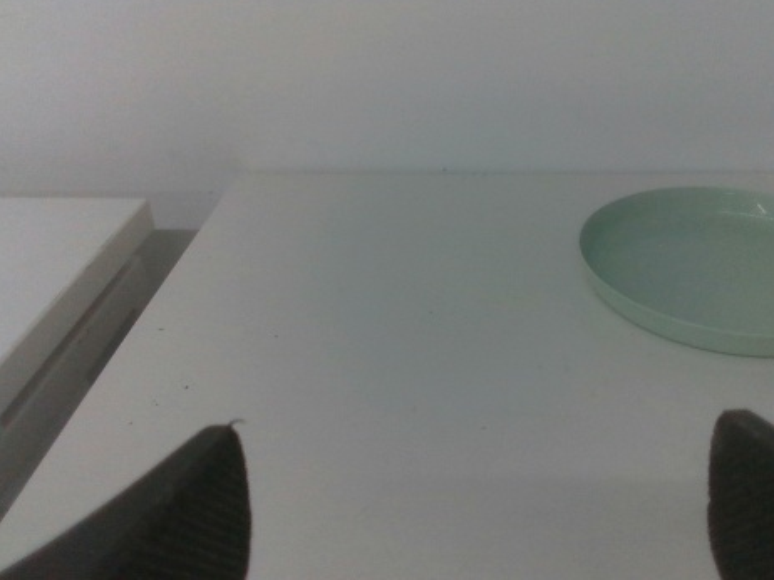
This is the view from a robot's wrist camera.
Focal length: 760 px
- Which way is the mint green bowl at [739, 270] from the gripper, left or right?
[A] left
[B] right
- [B] right
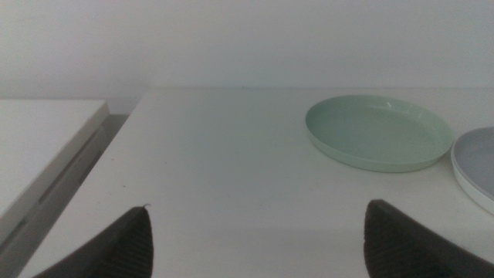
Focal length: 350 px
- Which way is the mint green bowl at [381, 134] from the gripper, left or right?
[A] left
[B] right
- [B] right
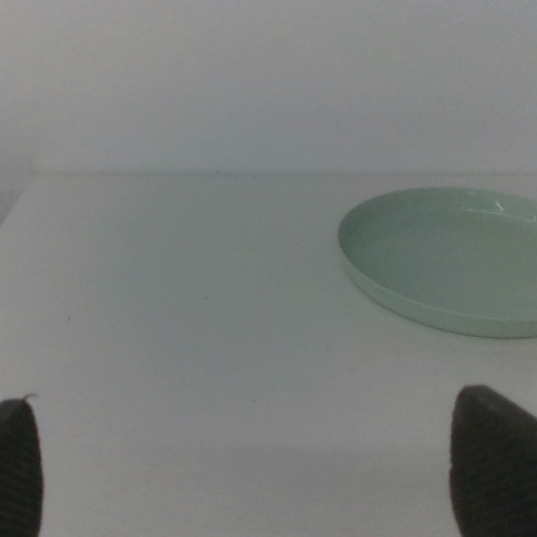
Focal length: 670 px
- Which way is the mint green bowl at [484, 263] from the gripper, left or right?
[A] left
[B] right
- [B] right
